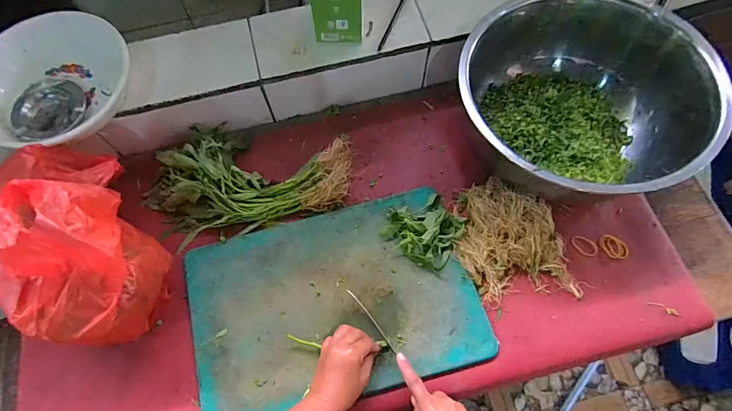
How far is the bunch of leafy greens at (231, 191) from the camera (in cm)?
66.4
